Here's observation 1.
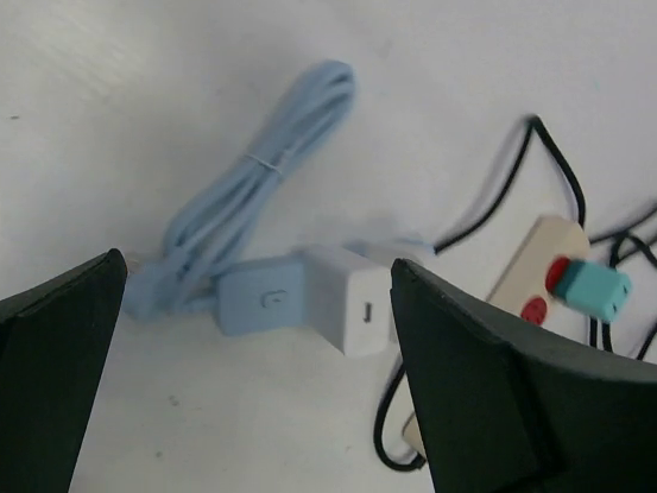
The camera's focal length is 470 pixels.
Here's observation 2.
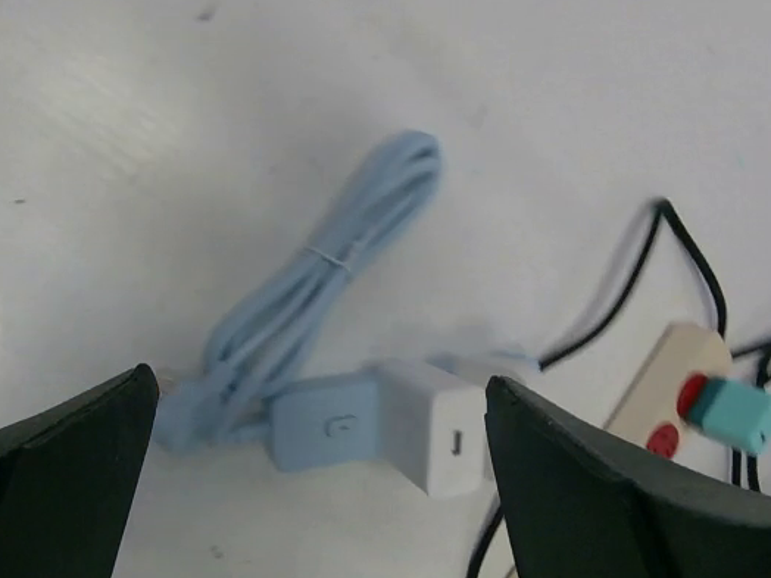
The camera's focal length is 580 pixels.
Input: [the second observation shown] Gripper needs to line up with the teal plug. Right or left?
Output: Right.
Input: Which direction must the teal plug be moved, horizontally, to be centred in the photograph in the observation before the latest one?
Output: Left.
